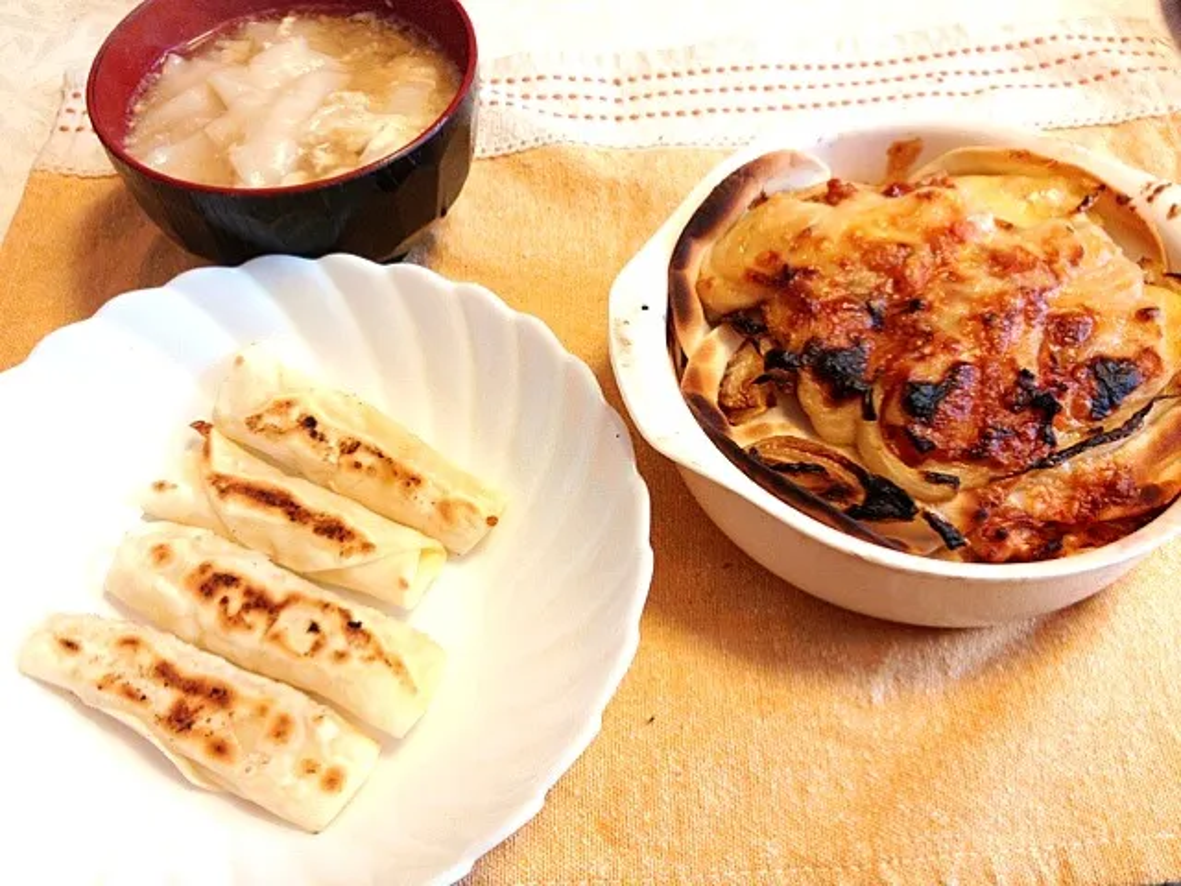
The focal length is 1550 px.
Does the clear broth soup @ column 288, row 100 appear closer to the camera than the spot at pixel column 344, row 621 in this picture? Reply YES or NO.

NO.

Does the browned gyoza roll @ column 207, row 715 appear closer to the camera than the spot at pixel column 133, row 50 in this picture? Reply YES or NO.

YES.

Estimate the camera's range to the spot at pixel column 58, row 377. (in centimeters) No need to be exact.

About 43 centimeters.

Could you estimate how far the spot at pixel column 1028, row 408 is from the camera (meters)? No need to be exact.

About 0.38 meters.

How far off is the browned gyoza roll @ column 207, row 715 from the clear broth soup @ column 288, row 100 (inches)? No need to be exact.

About 8 inches.

